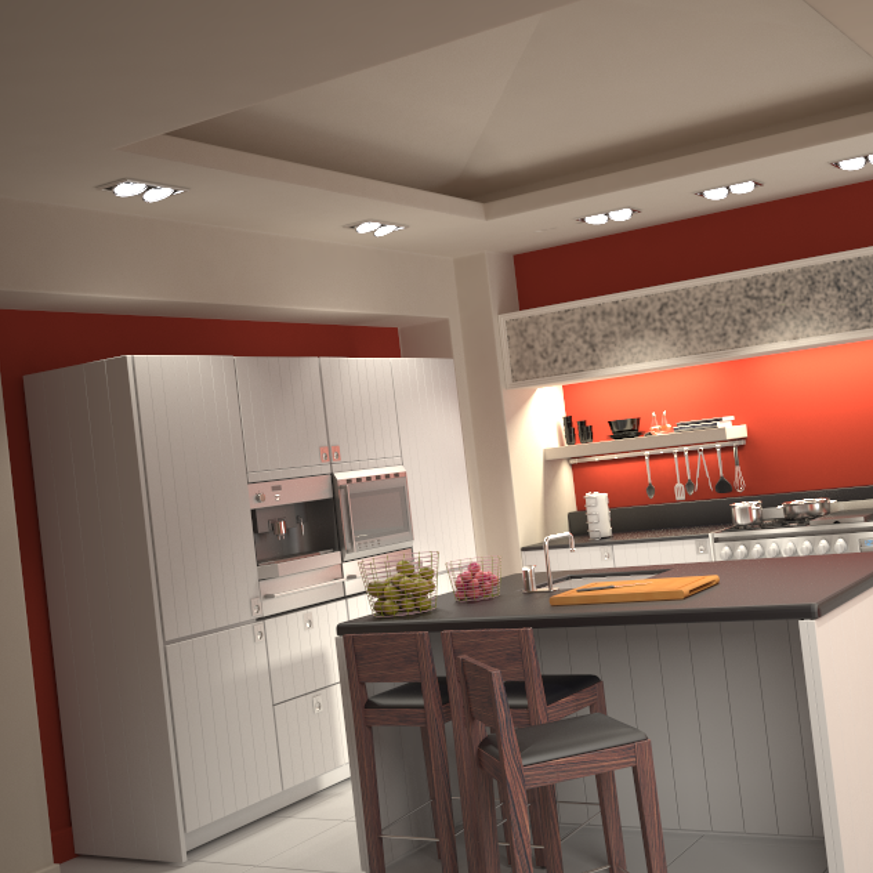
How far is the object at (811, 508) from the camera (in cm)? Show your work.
Edges: (782, 509), (835, 503)
True size ≈ 34.0 cm
Size in pixels = √((835 - 782)² + (509 - 503)²) = 53 px
Focal length ≈ 1220 px
Distance = focal length × true size / size in pixels = 1220 × 34.0 / 53 = 782.6 cm
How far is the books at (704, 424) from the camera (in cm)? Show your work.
Edges: (674, 426), (733, 421)
True size ≈ 39.4 cm
Size in pixels = √((733 - 674)² + (426 - 421)²) = 59 px
Distance = focal length × true size / size in pixels = 1220 × 39.4 / 59 = 814.7 cm
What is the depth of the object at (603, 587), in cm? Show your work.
Edges: (575, 590), (639, 582)
True size ≈ 25.4 cm
Size in pixels = √((639 - 575)² + (590 - 582)²) = 64 px
Distance = focal length × true size / size in pixels = 1220 × 25.4 / 64 = 484.2 cm
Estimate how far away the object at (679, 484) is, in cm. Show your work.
Edges: (674, 450), (674, 499)
True size ≈ 33.8 cm
Size in pixels = 499 - 450 = 49 px
Distance = focal length × true size / size in pixels = 1220 × 33.8 / 49 = 841.6 cm
